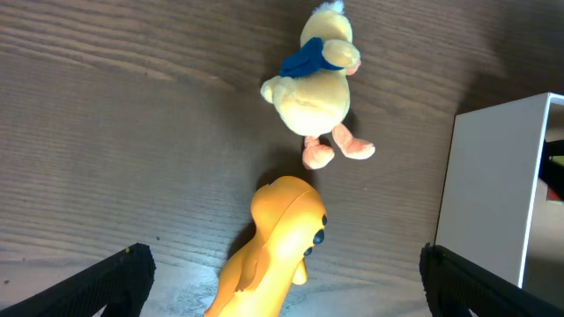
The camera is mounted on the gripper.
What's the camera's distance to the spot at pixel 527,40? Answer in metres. Around 0.33 m.
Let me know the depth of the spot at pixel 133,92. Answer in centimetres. Around 28 cm.
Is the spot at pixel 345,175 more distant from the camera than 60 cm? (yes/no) No.
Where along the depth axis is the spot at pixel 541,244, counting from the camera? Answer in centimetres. Around 32 cm.
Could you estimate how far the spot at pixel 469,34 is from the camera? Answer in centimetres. Around 32 cm.
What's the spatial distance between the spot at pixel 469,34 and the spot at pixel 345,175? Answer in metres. Around 0.22 m.
